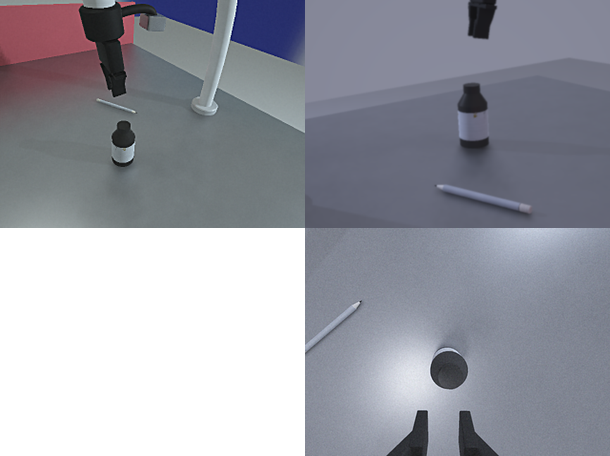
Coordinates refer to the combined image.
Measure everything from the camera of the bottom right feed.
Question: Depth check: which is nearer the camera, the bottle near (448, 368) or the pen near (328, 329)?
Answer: bottle

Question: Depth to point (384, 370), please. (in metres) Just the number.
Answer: 0.292

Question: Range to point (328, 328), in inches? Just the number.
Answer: 10.5

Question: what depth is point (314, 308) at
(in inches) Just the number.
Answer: 10.7

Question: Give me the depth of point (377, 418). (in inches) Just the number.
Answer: 11.6

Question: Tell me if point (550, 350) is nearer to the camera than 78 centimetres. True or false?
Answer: True.

